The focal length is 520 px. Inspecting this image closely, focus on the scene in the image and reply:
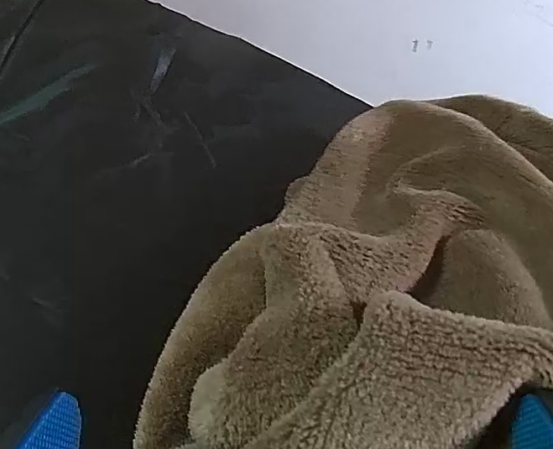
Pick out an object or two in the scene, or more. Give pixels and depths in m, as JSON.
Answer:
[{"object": "tan fleece garment", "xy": [414, 391], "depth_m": 0.097}]

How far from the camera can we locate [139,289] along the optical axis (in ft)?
0.753

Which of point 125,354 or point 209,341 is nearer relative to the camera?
point 209,341

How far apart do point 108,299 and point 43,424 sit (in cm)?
12.5

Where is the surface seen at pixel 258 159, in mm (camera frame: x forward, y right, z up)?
(353, -13, 45)

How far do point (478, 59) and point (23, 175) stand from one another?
1544 mm

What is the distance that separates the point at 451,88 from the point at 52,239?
156.0cm

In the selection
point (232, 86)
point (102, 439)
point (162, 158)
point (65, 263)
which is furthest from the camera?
point (232, 86)

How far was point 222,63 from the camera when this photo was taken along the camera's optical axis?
1.475 ft

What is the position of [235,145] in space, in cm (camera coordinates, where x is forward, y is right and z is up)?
(35.3, -2.8, 5.4)

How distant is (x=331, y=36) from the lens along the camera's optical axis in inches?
60.86

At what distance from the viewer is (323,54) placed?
5.200ft

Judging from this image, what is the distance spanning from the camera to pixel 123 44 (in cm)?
40.2

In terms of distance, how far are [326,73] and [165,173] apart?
1.416m

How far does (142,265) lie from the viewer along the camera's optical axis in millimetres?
240

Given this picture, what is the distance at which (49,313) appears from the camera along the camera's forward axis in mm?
199

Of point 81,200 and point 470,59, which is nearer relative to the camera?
point 81,200

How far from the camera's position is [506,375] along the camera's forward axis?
0.314ft
